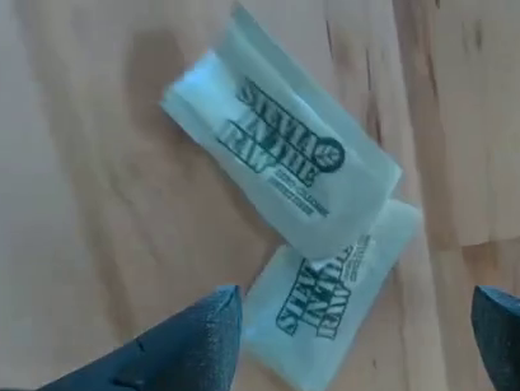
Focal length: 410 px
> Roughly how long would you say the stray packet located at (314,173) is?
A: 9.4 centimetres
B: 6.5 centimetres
B: 6.5 centimetres
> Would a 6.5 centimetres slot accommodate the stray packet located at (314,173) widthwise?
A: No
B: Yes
B: Yes
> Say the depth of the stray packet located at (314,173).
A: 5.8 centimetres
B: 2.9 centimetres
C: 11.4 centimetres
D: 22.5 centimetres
C: 11.4 centimetres
